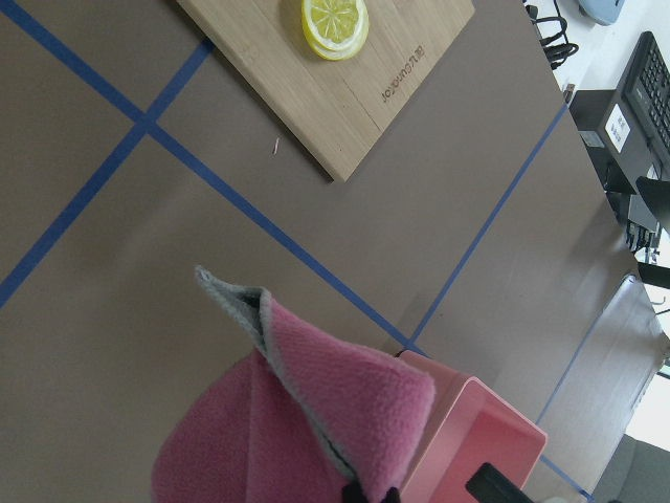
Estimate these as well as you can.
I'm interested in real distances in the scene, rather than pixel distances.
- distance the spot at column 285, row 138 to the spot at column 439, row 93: 19.8 cm.
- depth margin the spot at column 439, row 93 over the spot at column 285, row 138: 9.6 cm.
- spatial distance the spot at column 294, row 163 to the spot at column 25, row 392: 28.1 cm.
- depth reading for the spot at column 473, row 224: 62.0 cm.
